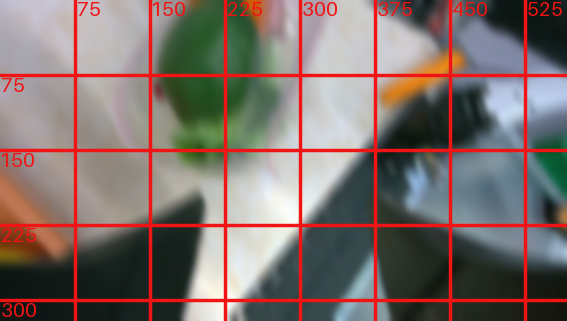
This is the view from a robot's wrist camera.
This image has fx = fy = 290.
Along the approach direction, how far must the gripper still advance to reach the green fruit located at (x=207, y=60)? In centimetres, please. 7.5 centimetres
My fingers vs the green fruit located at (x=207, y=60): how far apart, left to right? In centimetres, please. Left by 4.8 centimetres
